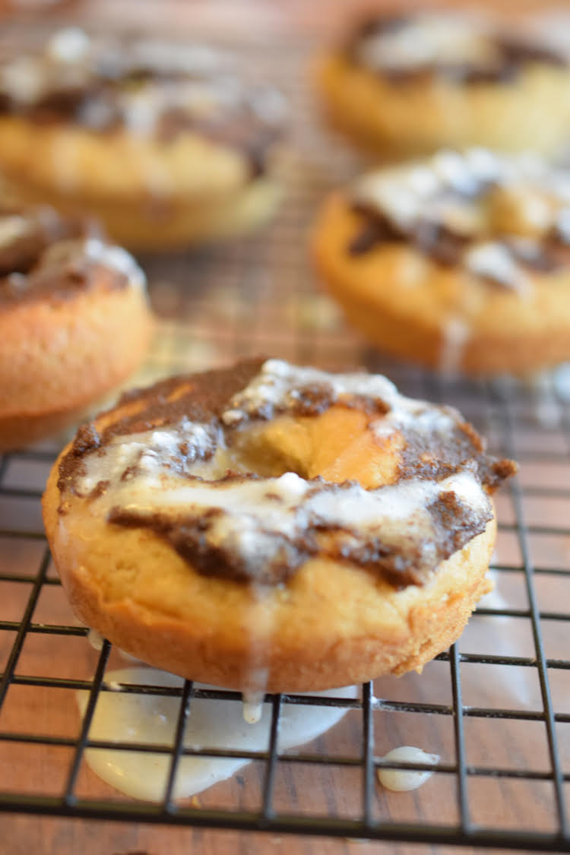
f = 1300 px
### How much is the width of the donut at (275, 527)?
78 millimeters.

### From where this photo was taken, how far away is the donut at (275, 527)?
221 millimeters.

